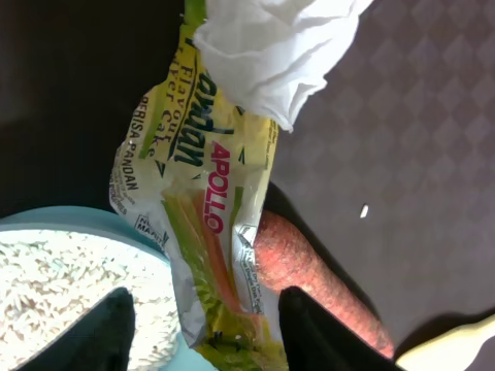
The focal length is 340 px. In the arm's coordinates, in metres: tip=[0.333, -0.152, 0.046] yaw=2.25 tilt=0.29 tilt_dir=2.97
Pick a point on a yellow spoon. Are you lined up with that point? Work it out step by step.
Yellow spoon: at (447, 353)
Going straight down, the gripper lands at: (199, 305)
Error right in the image ≈ 0.153 m
Error up in the image ≈ -0.084 m
Image right, in the arm's axes = (cos(yaw), sin(yaw)) = (cos(2.25), sin(2.25)) = (-0.628, 0.778)
Image up, in the arm's axes = (-sin(yaw), cos(yaw)) = (-0.778, -0.628)
Move = error right * image right + error up * image up = 0.153 * (-0.628, 0.778) + (-0.084) * (-0.778, -0.628) = (-0.031, 0.172) m
New position = tip + move = (0.333, -0.152) + (-0.031, 0.172) = (0.302, 0.020) m
Length of the move = sqrt((-0.031)^2 + 0.172^2) = 0.175 m
Lined up (within 0.02 m)? 0.175 >= 0.02, so no
